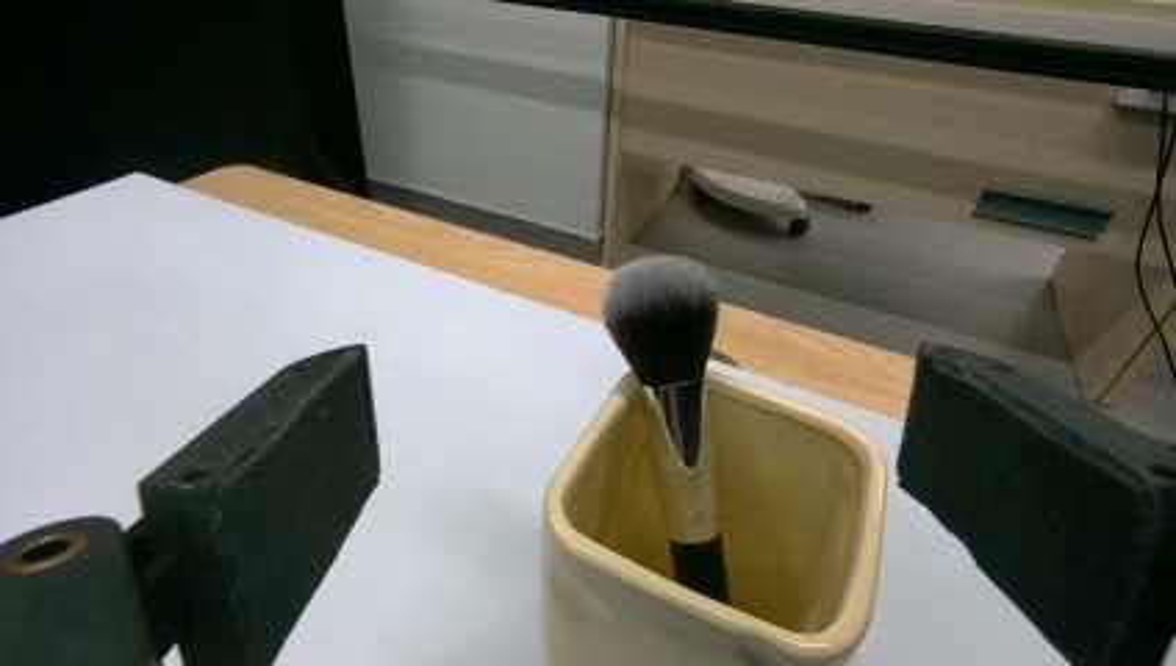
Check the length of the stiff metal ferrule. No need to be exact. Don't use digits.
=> five centimetres
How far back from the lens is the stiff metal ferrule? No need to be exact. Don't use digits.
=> eighteen centimetres
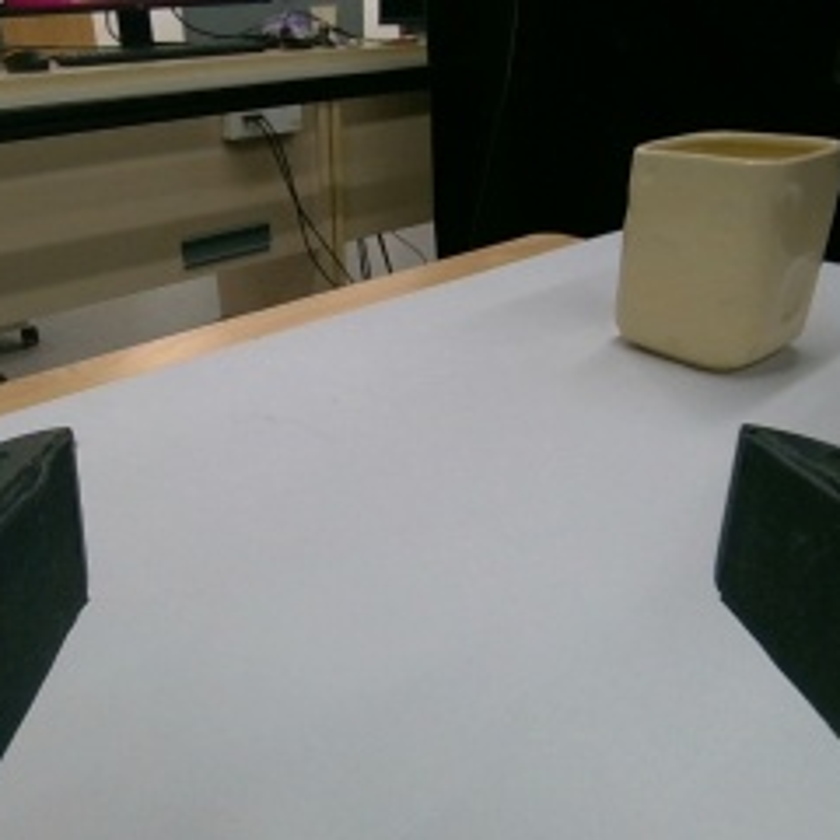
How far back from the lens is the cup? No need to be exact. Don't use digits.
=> thirty-five centimetres
